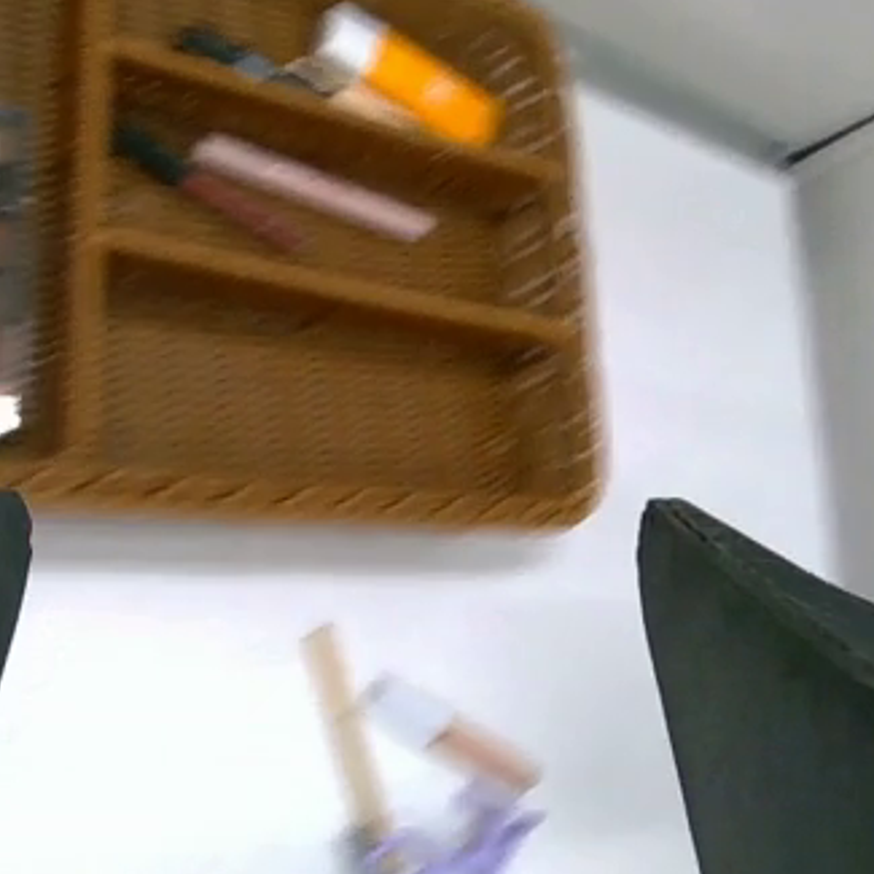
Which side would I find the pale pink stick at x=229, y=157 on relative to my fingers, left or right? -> left
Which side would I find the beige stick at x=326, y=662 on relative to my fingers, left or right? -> left
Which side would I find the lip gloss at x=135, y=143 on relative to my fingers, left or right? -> left
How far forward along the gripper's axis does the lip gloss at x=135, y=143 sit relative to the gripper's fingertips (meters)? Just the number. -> 0.304
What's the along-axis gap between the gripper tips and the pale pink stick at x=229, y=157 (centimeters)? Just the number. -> 31.9
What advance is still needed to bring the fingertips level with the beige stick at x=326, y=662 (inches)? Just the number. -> 5.2
